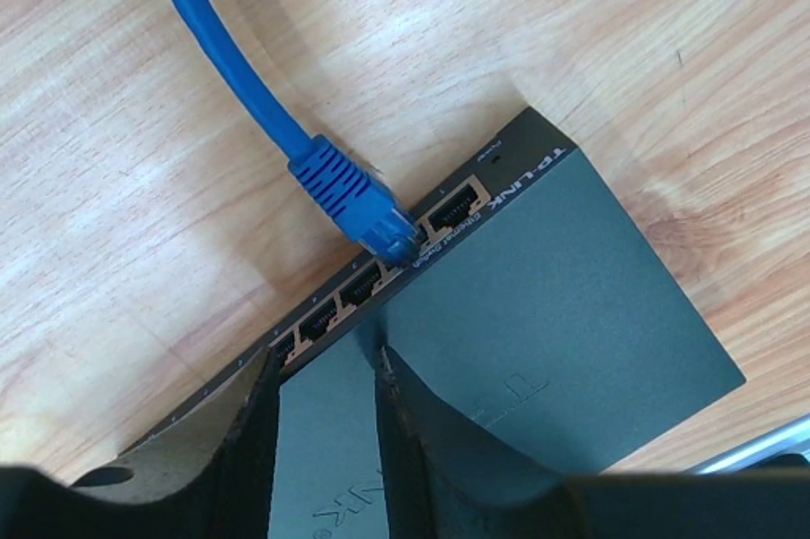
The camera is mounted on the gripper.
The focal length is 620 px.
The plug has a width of 0.013 metres.
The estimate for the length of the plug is 0.034 metres.
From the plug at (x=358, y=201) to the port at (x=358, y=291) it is 0.027 metres.
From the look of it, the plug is 0.134 metres from the camera.
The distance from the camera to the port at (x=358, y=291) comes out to 0.152 metres.
